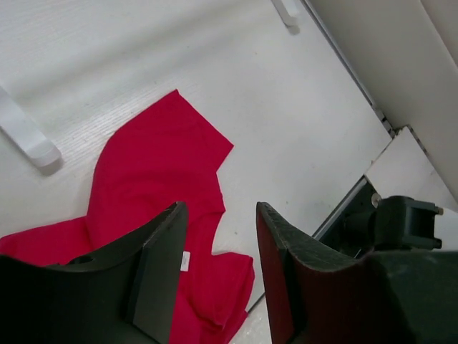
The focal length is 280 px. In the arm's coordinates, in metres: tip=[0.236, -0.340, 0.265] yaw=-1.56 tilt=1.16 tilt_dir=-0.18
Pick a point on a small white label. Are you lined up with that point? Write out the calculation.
Small white label: at (187, 266)
Spot straight below the gripper: (152, 227)
Offset right in the image ≈ 0.044 m
Offset up in the image ≈ -0.050 m
Image right, in the arm's axes = (cos(yaw), sin(yaw)) = (cos(-1.56), sin(-1.56)) = (0.011, -1.000)
Image up, in the arm's axes = (-sin(yaw), cos(yaw)) = (1.000, 0.011)
Move = offset right * image right + offset up * image up = 0.044 * (0.011, -1.000) + (-0.050) * (1.000, 0.011) = (-0.050, -0.045) m
Target = tip + move = (0.236, -0.340) + (-0.050, -0.045) = (0.186, -0.385) m
Length of the move = sqrt((-0.050)^2 + (-0.045)^2) = 0.067 m
Lined up (within 0.02 m)? 0.067 >= 0.02, so no
